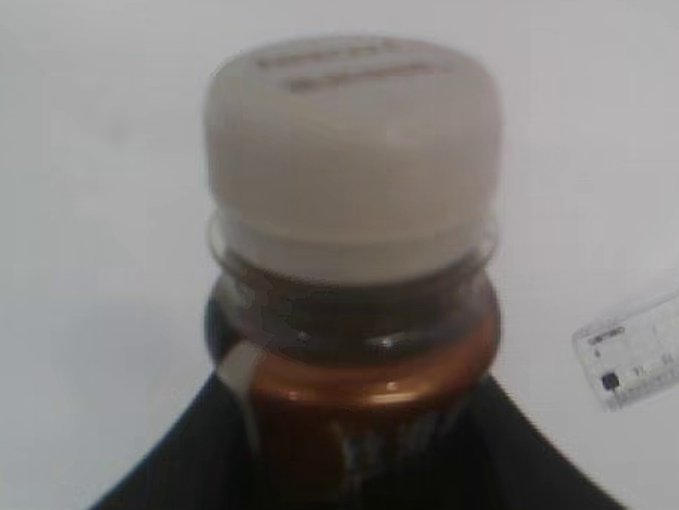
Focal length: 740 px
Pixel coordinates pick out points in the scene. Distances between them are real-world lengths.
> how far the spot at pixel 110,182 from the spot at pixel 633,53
17.5 centimeters.
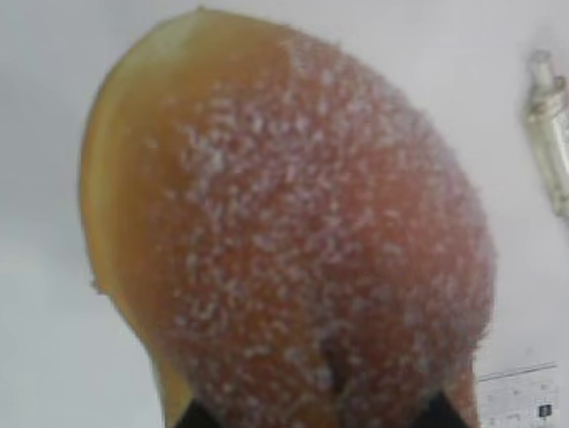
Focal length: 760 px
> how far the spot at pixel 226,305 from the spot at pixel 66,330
16.2 centimeters.
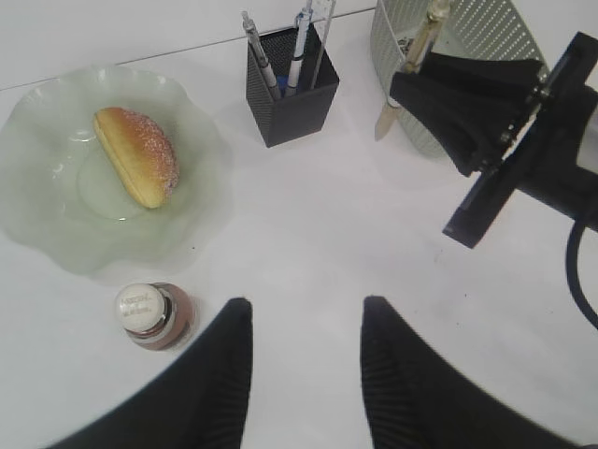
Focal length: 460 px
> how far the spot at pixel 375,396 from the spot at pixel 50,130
49.2 centimeters.
